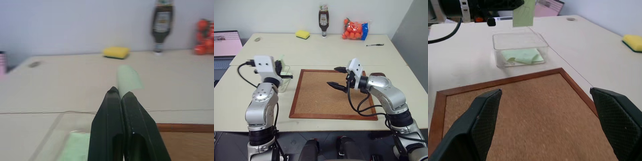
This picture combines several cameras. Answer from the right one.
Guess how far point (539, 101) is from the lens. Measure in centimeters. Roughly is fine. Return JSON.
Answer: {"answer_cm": 26}
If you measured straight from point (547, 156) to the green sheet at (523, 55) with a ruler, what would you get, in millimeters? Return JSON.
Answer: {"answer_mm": 277}
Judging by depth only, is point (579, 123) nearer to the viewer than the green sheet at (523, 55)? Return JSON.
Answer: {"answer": true}
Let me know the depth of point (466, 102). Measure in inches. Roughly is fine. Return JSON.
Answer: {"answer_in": 10}
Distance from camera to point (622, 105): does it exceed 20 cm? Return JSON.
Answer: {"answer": false}
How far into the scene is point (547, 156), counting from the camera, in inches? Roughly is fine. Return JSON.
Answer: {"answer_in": 7}
